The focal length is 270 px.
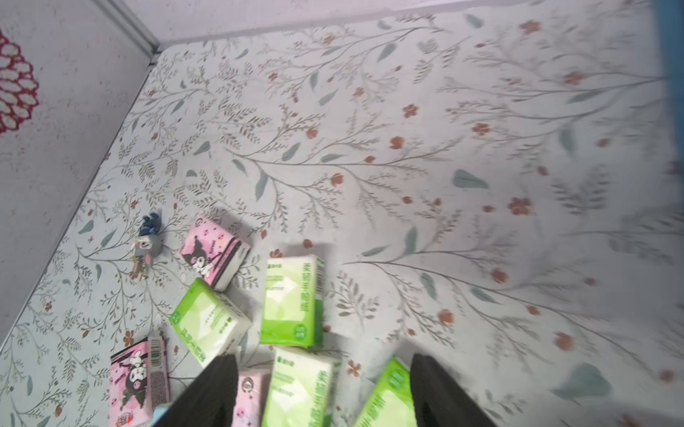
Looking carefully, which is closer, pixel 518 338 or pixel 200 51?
pixel 518 338

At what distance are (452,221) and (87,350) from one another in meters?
0.453

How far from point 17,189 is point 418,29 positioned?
2.196 feet

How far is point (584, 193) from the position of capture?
0.777 ft

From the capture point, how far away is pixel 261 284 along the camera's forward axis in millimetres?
287

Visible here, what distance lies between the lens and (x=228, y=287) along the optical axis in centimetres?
29.6

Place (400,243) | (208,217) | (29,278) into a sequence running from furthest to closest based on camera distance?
1. (29,278)
2. (208,217)
3. (400,243)

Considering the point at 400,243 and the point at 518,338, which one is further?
the point at 400,243

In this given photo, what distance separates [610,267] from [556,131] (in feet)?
0.383

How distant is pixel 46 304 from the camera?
36.2cm

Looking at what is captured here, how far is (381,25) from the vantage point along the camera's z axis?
37.2 cm

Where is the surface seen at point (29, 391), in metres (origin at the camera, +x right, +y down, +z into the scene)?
(-0.403, 0.215, 0.314)

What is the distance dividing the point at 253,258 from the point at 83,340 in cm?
25.7

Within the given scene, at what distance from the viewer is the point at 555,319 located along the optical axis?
211mm

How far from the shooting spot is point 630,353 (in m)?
0.194

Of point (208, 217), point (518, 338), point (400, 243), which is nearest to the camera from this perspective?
point (518, 338)

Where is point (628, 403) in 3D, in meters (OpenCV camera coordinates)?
(0.183, 0.114, 0.185)

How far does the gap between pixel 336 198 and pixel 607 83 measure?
26.4cm

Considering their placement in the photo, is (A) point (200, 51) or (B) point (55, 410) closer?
(B) point (55, 410)

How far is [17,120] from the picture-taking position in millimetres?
407

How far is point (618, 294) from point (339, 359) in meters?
0.213

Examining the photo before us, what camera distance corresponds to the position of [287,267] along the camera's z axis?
9.93 inches

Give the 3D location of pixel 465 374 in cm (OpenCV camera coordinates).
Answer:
(9.3, 11.5, 21.2)
